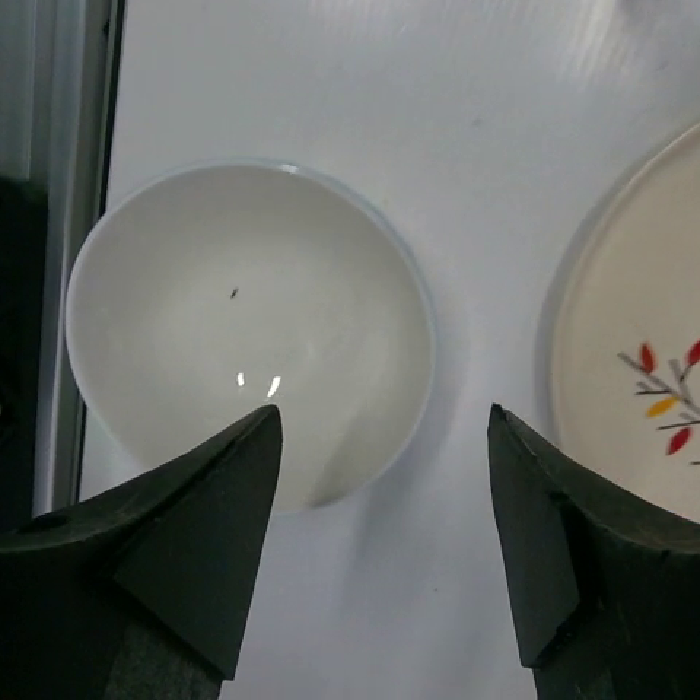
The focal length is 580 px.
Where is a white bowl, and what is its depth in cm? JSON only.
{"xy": [242, 285], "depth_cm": 24.0}
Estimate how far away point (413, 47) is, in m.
0.207
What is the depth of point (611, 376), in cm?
23.1
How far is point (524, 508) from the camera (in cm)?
9.9
